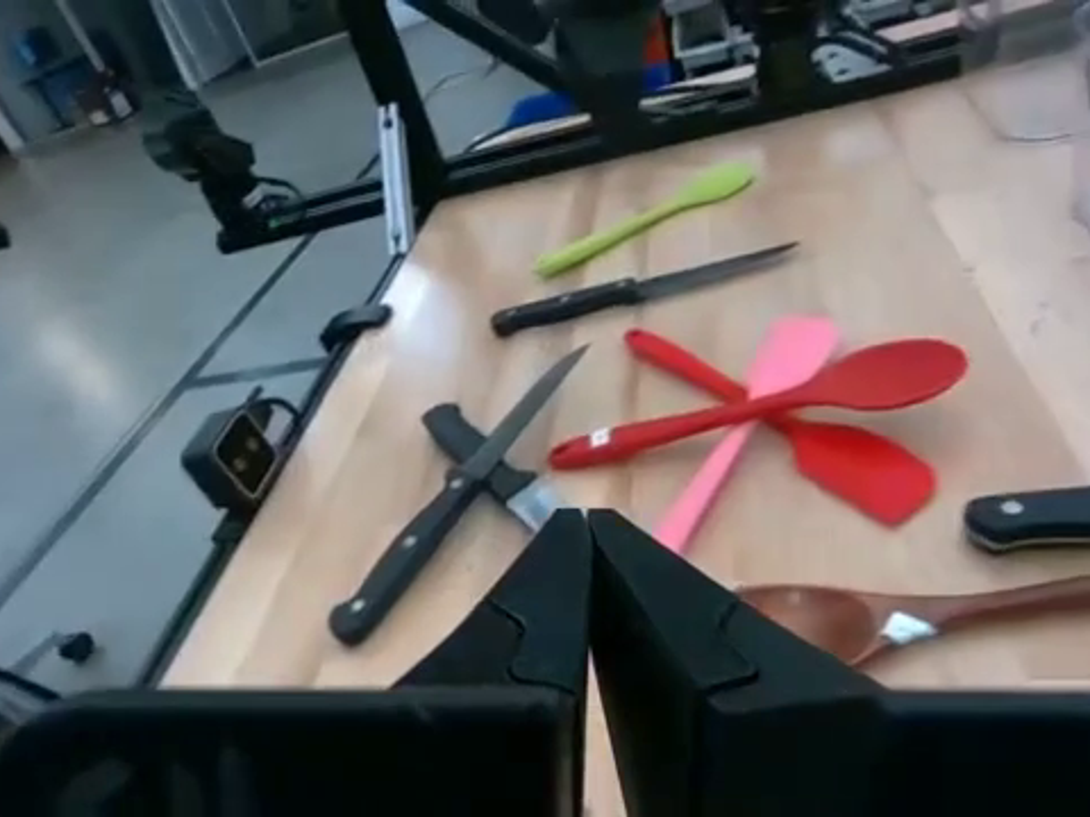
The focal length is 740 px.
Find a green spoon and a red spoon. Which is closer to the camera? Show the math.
Green spoon: at (720, 180), depth ≈ 60.1 cm
Red spoon: at (893, 375), depth ≈ 33.4 cm
Depths: 33.4 < 60.1
Closer to the camera: red spoon
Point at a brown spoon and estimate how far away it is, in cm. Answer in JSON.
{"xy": [852, 622], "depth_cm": 26.9}
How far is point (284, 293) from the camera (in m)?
2.988
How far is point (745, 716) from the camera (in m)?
0.052
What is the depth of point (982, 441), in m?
0.322
